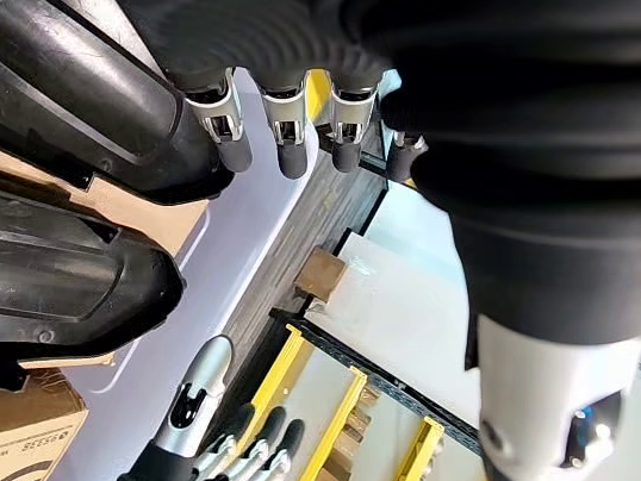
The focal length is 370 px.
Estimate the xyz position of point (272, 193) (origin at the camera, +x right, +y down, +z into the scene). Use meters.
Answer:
(-0.062, -0.060, 0.475)

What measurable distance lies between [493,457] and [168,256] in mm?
340

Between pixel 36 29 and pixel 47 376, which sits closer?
pixel 36 29

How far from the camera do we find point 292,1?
6.4 centimetres

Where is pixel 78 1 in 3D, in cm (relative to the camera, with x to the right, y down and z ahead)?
(-14.4, -14.2, 22.1)

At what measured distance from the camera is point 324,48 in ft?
0.257

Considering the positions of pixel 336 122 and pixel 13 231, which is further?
pixel 13 231

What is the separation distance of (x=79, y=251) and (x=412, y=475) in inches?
53.50

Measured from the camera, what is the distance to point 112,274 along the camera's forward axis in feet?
1.084

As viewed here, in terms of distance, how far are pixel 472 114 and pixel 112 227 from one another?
1.016 feet

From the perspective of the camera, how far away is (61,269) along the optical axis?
0.290 meters

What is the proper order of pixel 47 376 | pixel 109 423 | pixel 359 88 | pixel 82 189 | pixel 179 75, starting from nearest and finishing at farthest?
pixel 179 75 < pixel 359 88 < pixel 82 189 < pixel 47 376 < pixel 109 423

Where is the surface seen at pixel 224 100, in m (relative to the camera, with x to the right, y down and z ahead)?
(-0.033, -0.048, 0.128)

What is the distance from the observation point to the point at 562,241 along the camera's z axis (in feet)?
0.166

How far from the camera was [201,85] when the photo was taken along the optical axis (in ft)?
0.360

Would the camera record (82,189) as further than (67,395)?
No

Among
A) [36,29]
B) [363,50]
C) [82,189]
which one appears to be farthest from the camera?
[82,189]

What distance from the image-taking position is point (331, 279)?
65.68 inches

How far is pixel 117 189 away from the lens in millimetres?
303

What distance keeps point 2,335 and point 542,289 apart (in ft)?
1.156

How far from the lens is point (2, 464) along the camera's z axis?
11.45 inches

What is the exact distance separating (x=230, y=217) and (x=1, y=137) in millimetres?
252

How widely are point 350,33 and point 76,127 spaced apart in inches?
10.19
